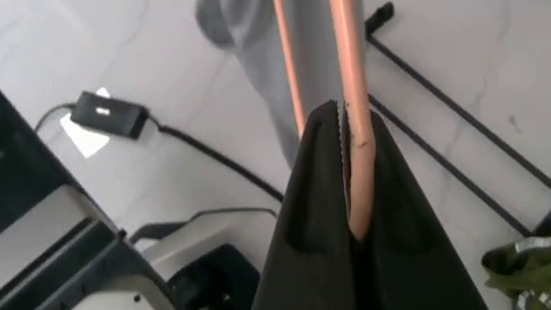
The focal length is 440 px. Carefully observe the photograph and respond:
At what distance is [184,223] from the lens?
3.178 ft

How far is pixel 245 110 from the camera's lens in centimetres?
129.5

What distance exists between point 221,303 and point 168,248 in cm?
16.2

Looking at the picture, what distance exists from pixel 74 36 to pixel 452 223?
131.4 cm

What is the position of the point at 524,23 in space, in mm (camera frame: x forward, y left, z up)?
(1206, -727, 383)

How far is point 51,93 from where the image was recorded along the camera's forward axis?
141.2 centimetres

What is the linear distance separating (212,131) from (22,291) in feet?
2.798

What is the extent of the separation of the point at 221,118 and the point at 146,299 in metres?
0.880

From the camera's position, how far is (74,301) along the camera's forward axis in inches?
18.48

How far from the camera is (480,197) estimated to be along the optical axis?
1094 millimetres

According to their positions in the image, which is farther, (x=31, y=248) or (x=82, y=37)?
(x=82, y=37)

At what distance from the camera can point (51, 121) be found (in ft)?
4.521

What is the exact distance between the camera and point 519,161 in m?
1.099

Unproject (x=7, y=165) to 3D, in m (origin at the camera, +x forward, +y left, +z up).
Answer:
(0.518, 0.304, -0.011)

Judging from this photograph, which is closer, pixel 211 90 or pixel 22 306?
pixel 22 306

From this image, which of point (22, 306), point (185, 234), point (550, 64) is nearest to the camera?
point (22, 306)

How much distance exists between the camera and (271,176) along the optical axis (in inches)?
47.87

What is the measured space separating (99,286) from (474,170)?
0.958 m

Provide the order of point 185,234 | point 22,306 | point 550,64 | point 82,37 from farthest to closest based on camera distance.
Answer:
point 82,37 → point 550,64 → point 185,234 → point 22,306

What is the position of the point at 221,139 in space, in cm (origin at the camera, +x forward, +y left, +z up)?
(127.6, 15.3, 4.6)

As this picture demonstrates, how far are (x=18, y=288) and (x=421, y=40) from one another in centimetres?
115.1

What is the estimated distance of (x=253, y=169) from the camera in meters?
1.231

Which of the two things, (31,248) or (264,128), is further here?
(264,128)
